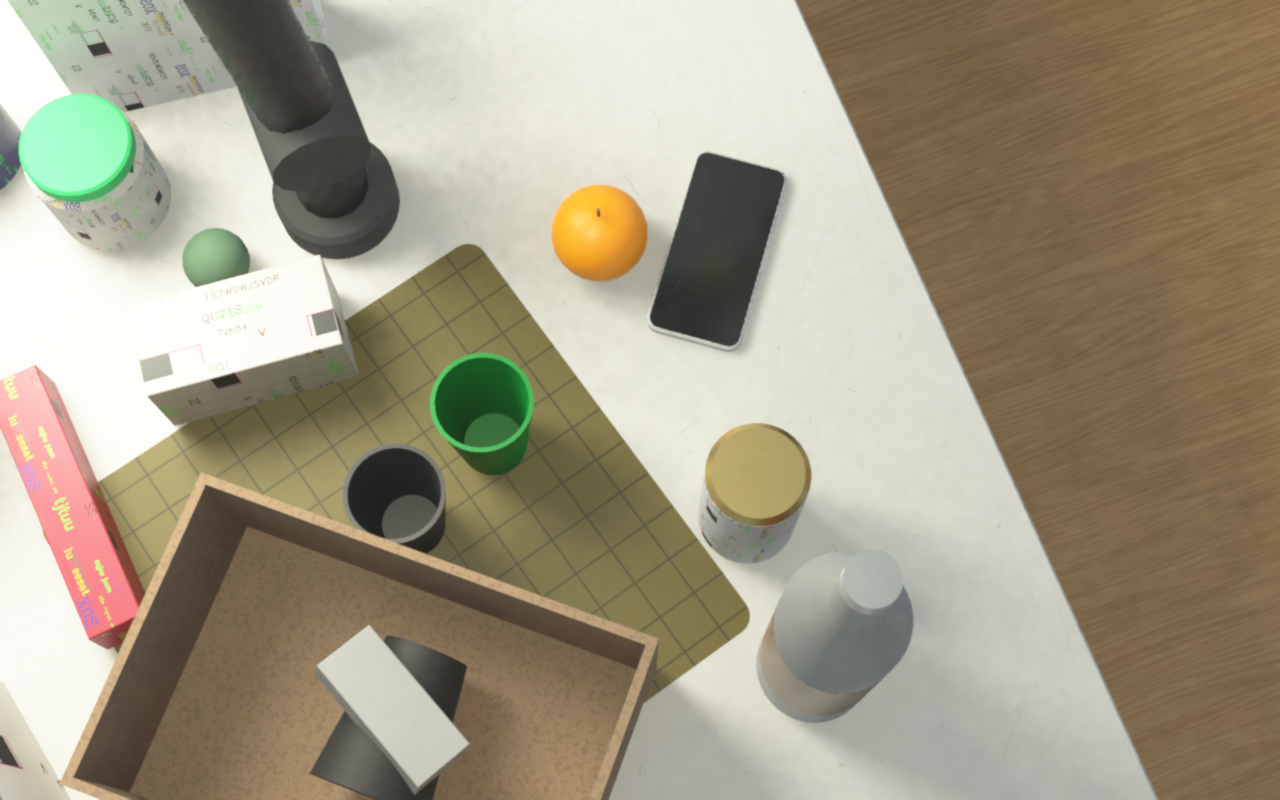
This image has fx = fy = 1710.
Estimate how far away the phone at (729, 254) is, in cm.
121.1
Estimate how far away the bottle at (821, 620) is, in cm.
93.9
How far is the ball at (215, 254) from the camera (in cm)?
114.9
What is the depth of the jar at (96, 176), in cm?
118.5
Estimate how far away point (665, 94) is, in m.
1.260
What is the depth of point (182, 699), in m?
1.127
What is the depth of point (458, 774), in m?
1.113
